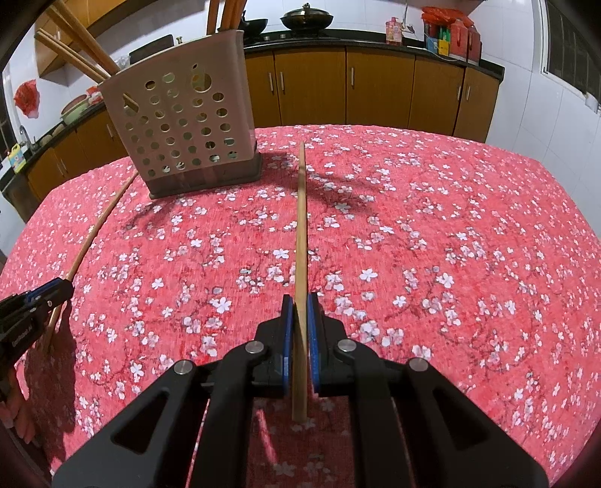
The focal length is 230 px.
Does the point at (343, 281) sit beyond the 9 cm mark from the camera? (Y/N)
=> Y
How far away from the viewer does the point at (385, 243) sit?
=> The range from the camera to the point at (385, 243) is 15.6 cm.
How far off is the point at (139, 265) from whoever took this picture?
=> The point at (139, 265) sits 15.5 cm from the camera.
At what distance from the camera does the point at (121, 309) appear?
=> The point at (121, 309) has a depth from the camera of 13.0 cm.
how far apart the point at (343, 281) and the point at (385, 243)
=> The Euclidean distance from the point at (343, 281) to the point at (385, 243) measures 4.4 cm.
